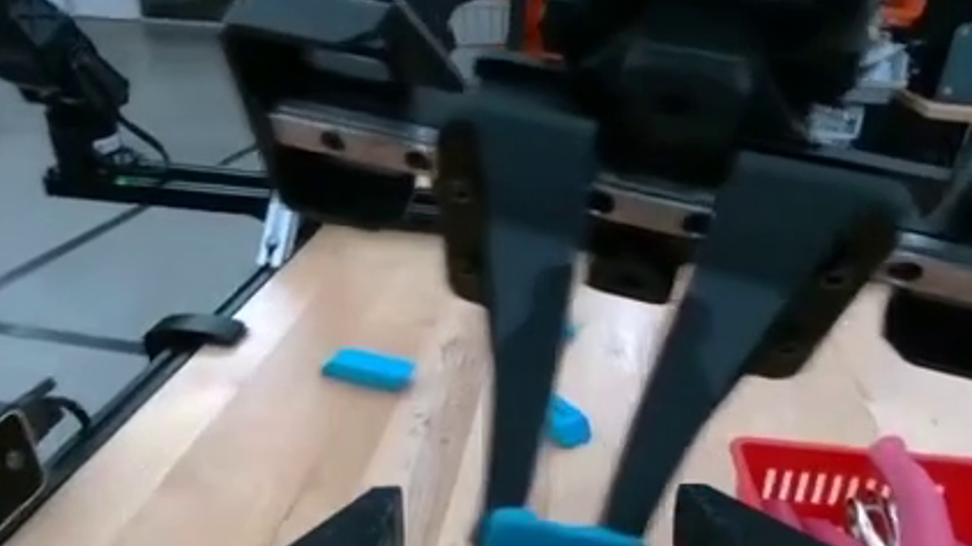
On which side of the red basket at (814, 475) do the gripper's jaws appear in the photo, left or right?
left

Looking at this image, if the gripper moves 8.5 centimeters forward, will the fingertips travel beyond the red basket at (814, 475)?
no

